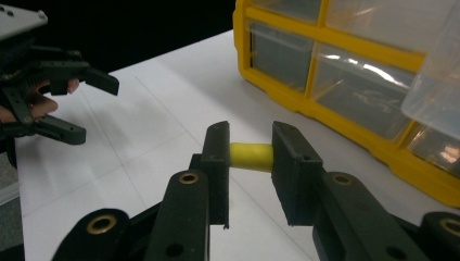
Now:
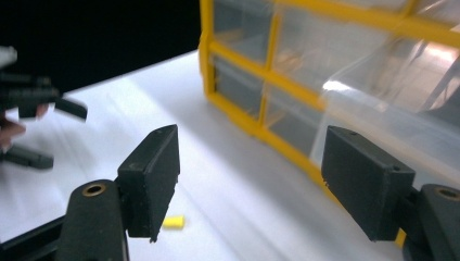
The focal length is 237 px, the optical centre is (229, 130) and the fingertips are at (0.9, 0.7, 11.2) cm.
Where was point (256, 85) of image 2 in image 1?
[304, 48]
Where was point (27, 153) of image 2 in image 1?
[60, 123]
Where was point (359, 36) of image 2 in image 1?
out of view
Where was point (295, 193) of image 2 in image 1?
[355, 171]
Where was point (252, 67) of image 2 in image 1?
[299, 28]
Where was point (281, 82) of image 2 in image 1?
[338, 37]
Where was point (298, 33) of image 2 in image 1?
out of view
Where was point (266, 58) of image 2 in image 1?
[318, 13]
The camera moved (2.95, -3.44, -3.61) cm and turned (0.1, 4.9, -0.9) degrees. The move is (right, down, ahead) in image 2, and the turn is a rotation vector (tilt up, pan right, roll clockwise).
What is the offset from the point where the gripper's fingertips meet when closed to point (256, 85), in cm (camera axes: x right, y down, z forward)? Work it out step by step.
Match in image 1: (304, 48)
Lens distortion: small
Corrected for the turn = (304, 48) rotated by (-0.1, -4.9, 0.9) degrees = (283, 51)
Parallax in y = 51 - 85 = -34 px
Pixels from centre = 51 - 130 = -79 px
Depth = (focal length × move down - pixels from centre × move ahead) / parallax = (237 × (-3.44) - (-79) × (-3.61)) / (-34) = (-815.28 - 285.19) / (-34) = -1100.47 / (-34) = 32.4 cm
Right of the camera = (x - centre x) × depth / focal length = (256 - 229) × 32.4 / 237 = 3.7 cm
Down from the camera = (y - centre y) × depth / focal length = (85 - 130) × 32.4 / 237 = -6.2 cm
Offset = (right, down, depth) - fingertips = (3.7, -6.2, 32.4) - (0.9, 0.7, 11.2) = (2.8, -6.9, 21.2) cm
Would the fingertips close on that exact spot? no
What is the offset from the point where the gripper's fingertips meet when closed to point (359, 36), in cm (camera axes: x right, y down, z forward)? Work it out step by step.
Match in image 1: out of view, so can't triangulate
Estimated depth ≈ 20.3 cm
Right of the camera ≈ 11.3 cm
Down from the camera ≈ -8.1 cm
Offset = (right, down, depth) - fingertips = (11.3, -8.1, 20.3) - (0.9, 0.7, 11.2) = (10.4, -8.8, 9.1) cm
Would the fingertips close on that exact spot? no
